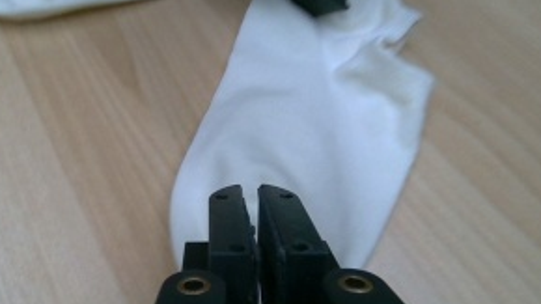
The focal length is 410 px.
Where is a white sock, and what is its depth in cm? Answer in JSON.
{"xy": [310, 129], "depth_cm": 14.9}
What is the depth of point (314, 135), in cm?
14.7
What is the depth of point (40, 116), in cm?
15.7
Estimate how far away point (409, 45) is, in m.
0.186
